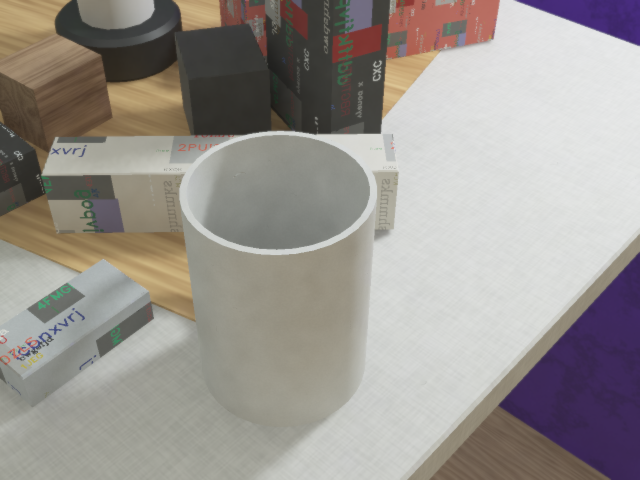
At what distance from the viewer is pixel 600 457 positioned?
4.276ft

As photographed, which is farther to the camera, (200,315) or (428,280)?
(428,280)

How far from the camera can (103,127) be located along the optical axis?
577 millimetres

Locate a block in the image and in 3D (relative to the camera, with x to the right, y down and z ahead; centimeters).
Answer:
(223, 81), at (-6.0, -9.8, 52.0)

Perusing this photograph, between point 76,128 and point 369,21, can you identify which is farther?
point 76,128

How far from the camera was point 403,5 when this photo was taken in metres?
0.62

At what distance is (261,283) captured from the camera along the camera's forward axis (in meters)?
0.33

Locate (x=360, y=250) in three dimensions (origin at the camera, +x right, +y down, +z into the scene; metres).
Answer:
(0.017, 0.004, 0.345)

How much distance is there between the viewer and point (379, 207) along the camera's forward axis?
488 mm

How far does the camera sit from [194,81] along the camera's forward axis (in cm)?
51.4

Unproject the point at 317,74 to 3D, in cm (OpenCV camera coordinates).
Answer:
(-0.2, -10.1, 50.9)

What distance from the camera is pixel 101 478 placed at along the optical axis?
1.233 ft

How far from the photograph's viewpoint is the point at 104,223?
1.607ft

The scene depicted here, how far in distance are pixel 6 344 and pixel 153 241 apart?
0.11m

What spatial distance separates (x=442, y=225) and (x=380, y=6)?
5.26 inches

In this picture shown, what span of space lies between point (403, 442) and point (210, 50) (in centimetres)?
28.4

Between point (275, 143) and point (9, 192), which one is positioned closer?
point (275, 143)

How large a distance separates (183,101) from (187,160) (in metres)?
0.12
